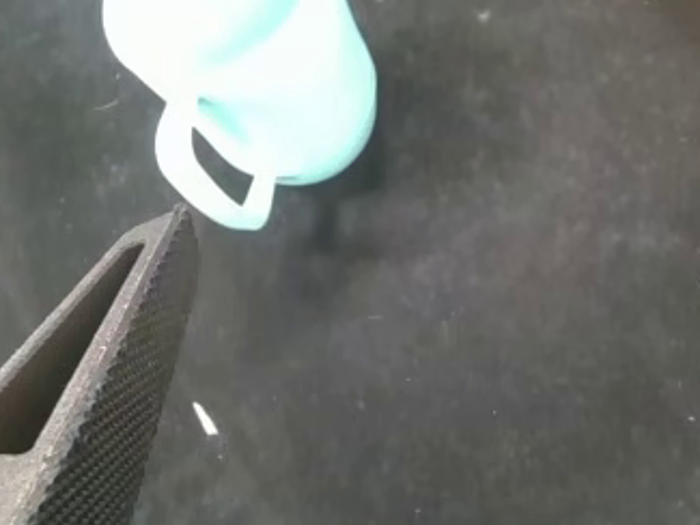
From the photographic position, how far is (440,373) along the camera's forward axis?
25.9 centimetres

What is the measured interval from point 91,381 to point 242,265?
0.686ft

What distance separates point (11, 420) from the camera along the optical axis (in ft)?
0.290

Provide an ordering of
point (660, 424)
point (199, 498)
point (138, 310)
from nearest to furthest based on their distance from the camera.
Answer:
point (138, 310), point (660, 424), point (199, 498)

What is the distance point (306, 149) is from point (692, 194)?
146mm

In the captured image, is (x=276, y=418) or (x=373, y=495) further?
(x=276, y=418)

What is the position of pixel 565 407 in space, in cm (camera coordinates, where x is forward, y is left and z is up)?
(24.1, -7.6, -5.1)

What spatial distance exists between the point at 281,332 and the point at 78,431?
20.0 centimetres

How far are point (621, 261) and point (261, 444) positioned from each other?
15.3 centimetres

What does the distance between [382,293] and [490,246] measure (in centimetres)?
4.6

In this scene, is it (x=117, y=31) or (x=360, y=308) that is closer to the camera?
(x=117, y=31)

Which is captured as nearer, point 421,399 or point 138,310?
point 138,310

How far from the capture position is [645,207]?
0.836 feet

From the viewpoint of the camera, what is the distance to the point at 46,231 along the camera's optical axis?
0.337m

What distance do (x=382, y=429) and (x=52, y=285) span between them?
6.65 inches

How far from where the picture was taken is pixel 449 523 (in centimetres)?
24.1

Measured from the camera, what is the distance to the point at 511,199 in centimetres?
27.3

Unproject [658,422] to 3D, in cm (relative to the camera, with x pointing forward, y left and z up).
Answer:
(23.0, -10.5, -5.5)

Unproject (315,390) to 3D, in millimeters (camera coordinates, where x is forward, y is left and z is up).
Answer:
(272, 13, -50)

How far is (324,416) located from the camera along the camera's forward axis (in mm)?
268

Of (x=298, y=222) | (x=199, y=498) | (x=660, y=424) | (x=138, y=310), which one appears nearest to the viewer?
(x=138, y=310)

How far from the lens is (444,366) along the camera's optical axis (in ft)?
0.852

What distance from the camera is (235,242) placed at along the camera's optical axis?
305 mm
